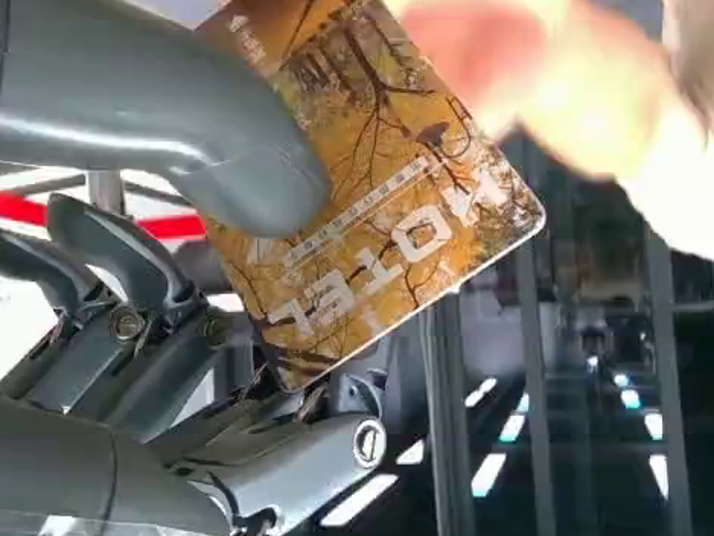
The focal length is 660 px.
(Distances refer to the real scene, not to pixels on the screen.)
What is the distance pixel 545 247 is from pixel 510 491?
4.336 feet

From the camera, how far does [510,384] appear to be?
11.843 feet

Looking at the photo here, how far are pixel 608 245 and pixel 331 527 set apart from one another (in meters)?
2.223

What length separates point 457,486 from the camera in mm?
3527

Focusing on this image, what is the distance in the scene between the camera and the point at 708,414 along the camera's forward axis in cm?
327.9

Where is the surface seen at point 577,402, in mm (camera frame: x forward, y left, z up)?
(3486, -1146, -706)

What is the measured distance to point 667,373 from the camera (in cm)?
336.1

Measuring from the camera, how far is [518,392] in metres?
3.592

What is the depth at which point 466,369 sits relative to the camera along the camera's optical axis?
3693mm

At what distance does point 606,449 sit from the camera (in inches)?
133.69

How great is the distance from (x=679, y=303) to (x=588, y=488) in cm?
104.1

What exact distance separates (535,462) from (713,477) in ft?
2.694

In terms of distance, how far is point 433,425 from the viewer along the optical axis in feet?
11.591

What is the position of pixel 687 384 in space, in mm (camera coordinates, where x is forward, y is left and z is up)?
(3329, -1628, -579)
